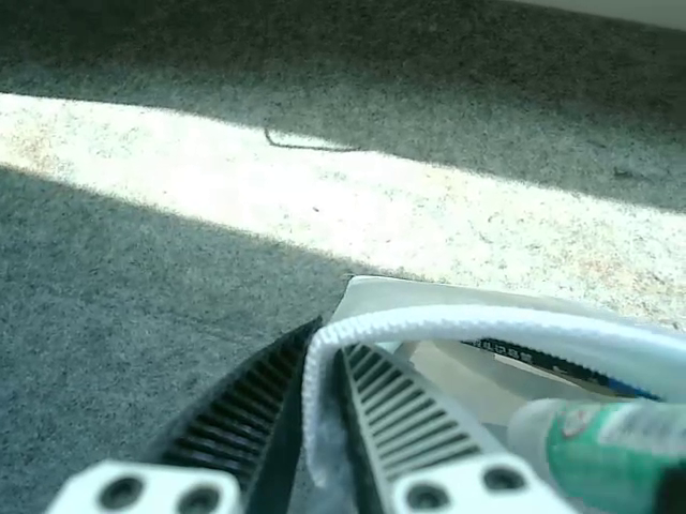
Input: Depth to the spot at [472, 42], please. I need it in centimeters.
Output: It's about 34.9 cm away.
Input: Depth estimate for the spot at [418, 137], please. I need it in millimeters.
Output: 325 mm.
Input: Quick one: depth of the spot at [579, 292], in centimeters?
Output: Somewhere near 29.4 cm.
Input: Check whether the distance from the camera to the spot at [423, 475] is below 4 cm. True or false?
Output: False
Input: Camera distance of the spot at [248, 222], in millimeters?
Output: It's about 305 mm away.
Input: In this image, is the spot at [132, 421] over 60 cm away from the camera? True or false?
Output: False
